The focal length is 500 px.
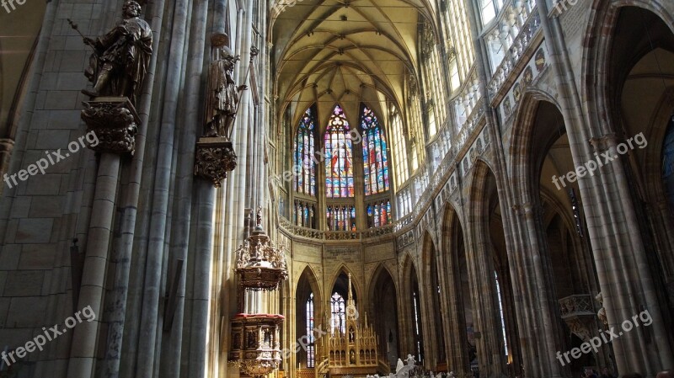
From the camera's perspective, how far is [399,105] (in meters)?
34.7

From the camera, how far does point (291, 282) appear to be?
31703 mm

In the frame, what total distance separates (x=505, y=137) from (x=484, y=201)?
14.1 feet

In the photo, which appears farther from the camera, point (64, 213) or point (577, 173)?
point (577, 173)

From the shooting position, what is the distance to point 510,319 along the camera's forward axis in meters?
25.1

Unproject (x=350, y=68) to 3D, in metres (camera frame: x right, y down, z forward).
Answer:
(0.93, -8.56, 35.81)

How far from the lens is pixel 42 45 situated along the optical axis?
23.5 feet

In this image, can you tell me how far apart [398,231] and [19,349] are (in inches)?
1118

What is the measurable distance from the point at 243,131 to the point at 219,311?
467 cm

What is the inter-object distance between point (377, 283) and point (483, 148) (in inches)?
681

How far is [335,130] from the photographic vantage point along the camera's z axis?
38.2 metres

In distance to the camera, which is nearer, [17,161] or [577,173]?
[17,161]

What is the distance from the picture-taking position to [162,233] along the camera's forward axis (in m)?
6.34

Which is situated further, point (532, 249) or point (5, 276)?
point (532, 249)

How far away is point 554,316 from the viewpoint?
1464 cm

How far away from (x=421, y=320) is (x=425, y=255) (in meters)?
4.46

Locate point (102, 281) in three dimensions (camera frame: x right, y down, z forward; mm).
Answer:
(-2593, 1024, 5570)

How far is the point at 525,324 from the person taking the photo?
15320 millimetres

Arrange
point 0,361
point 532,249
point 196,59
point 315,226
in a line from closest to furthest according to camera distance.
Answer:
1. point 0,361
2. point 196,59
3. point 532,249
4. point 315,226

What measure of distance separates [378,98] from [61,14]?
31533 mm

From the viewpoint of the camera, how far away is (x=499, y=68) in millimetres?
17859

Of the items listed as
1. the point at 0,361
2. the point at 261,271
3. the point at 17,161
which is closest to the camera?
the point at 0,361

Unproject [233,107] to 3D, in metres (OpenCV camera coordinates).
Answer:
(-1.56, -1.23, 7.60)
